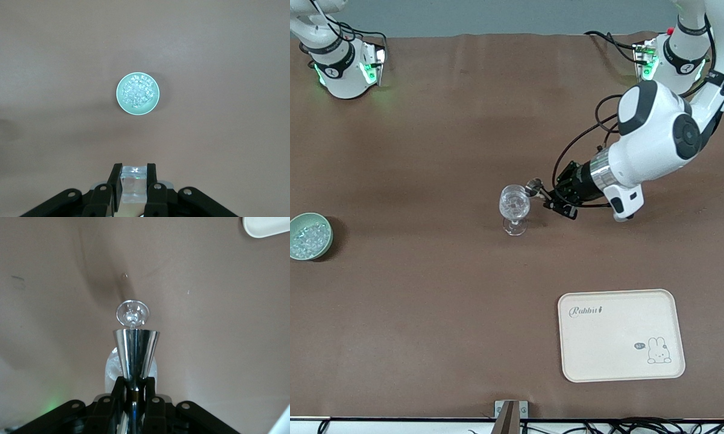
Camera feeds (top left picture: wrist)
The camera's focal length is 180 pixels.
**Okay, how far behind the ice cube at pixel (133, 182) does point (181, 149) sit? Roughly is fine. Use a full sentence.**
The difference in camera distance, point (181, 149) minus the ice cube at pixel (133, 182), is 489 mm.

**Could you tell me how far apart the ice bowl at pixel (137, 93) and point (181, 149) really are? Roughly is fine. Use a full sentence.**
Going straight from the ice bowl at pixel (137, 93) to point (181, 149) covers 260 mm.

**Kindly provide the distance between point (22, 9) and point (252, 21). Roughly is fine. Use a full sentence.**
A straight line from point (22, 9) to point (252, 21) would be 722 mm long.

**Distance of point (266, 166) relative to point (259, 163)? Roughly is fine. Tell me briefly.**
Between point (259, 163) and point (266, 166), the distance is 31 mm.

**Estimate the camera's range to the ice bowl at pixel (137, 93). Roughly is fine. Use a full sentence.**
From the lens, the ice bowl at pixel (137, 93) is about 572 mm away.

**Measure the ice cube at pixel (133, 182) to point (280, 46), straight line. Roughly is fine. Use a full sentence.**
The distance of the ice cube at pixel (133, 182) from point (280, 46) is about 666 mm.

**Distance from camera to point (22, 9): does it exceed 250 mm? Write 1 for yes and 0 for no.**
1

**Compare the depth of point (252, 21) and point (266, 166). Which is farther? Use a full sentence.**
In this photo, of point (252, 21) and point (266, 166), the more distant one is point (266, 166).

